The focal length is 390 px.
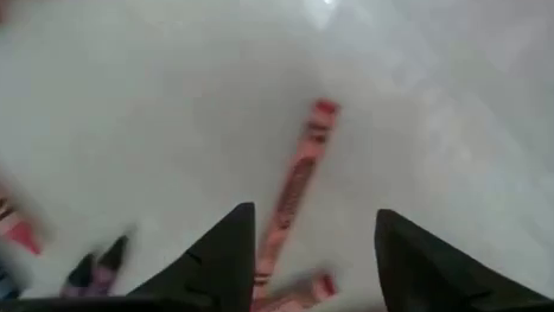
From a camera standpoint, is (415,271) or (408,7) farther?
(408,7)

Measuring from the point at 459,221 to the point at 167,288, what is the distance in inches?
5.14

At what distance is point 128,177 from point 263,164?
0.06m

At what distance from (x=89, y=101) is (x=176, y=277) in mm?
113

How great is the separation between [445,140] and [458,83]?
0.02m

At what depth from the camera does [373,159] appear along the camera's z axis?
0.496 ft

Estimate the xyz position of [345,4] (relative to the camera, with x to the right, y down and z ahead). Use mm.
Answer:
(26, -57, 143)

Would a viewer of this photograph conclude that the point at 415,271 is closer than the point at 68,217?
Yes

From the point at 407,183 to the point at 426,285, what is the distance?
85 mm

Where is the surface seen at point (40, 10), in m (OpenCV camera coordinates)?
(-0.091, -0.056, 0.147)

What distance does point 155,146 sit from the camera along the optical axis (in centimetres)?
15.4

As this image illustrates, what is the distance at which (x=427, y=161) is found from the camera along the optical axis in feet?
0.49

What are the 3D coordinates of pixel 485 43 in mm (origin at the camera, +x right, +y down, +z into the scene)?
(79, -43, 143)

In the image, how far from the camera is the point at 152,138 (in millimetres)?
154

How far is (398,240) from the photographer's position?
0.08 meters

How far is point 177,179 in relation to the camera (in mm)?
156

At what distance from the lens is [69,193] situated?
0.16m

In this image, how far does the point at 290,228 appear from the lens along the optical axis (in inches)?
6.13

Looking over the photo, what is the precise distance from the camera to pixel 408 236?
82 mm

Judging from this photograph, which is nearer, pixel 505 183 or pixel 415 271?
pixel 415 271

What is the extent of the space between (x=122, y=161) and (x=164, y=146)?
1.9cm
